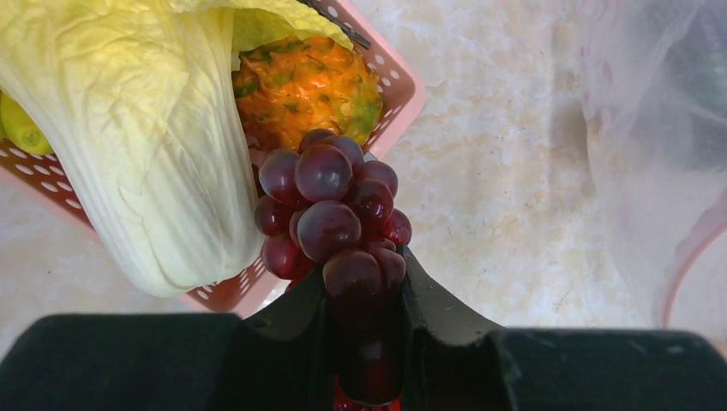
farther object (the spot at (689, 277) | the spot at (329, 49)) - the spot at (329, 49)
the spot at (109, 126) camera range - 5.6 in
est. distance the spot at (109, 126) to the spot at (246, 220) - 2.6 in
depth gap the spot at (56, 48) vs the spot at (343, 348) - 1.1 in
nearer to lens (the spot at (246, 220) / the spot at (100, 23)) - the spot at (100, 23)
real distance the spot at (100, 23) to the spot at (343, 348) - 5.7 in
